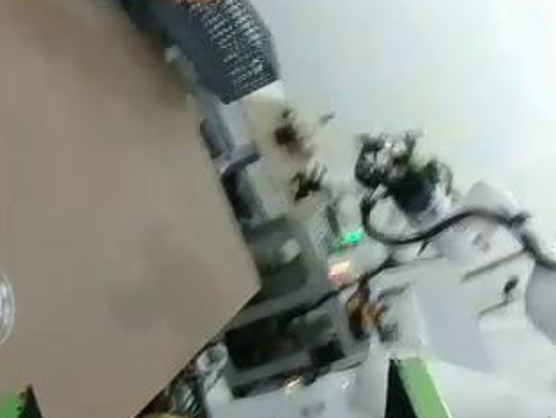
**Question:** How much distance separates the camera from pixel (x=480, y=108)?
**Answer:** 169.3 in

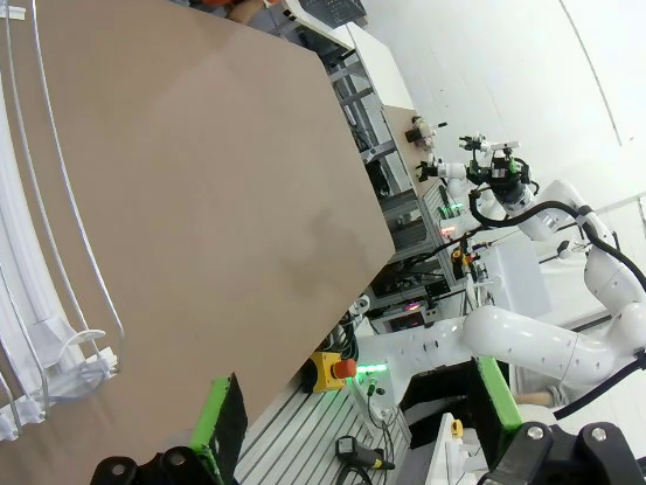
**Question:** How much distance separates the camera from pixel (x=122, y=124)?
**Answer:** 16.8 in

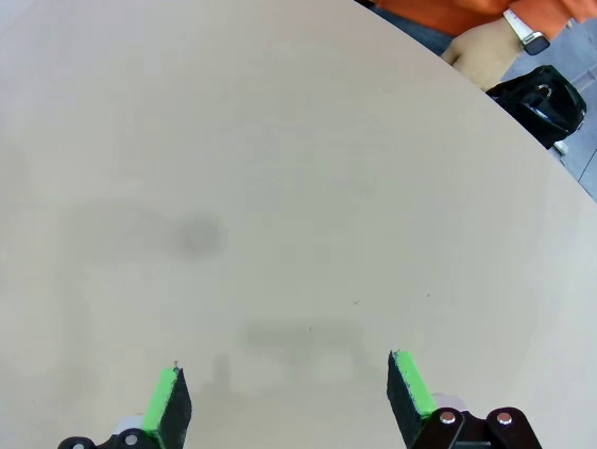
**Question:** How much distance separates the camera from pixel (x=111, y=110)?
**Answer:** 11.1 in

